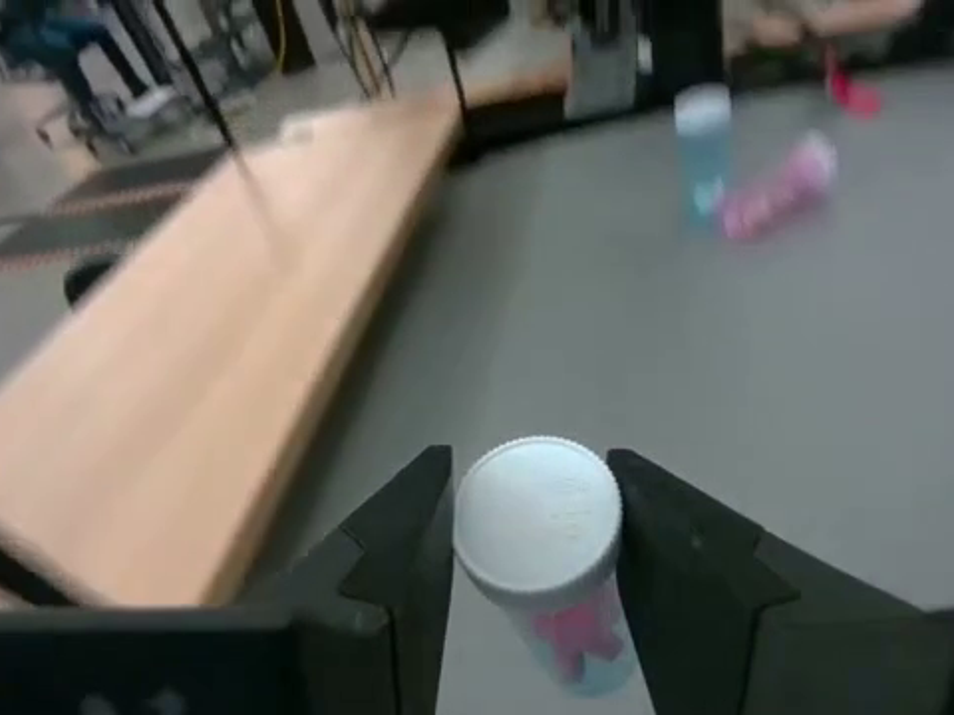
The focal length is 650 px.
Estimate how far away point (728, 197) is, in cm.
34.4
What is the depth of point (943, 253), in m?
0.283
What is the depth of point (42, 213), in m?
3.414
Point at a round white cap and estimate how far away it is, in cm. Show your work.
Location: (539, 527)
Edge pixels: (537, 437), (537, 608)
Apparent span = 608 − 437 = 171 px
Physical span ≈ 2.6 cm
Distance = focal length × physical span ÷ apparent span = 650 × 2.6 ÷ 171 = 9.9 cm
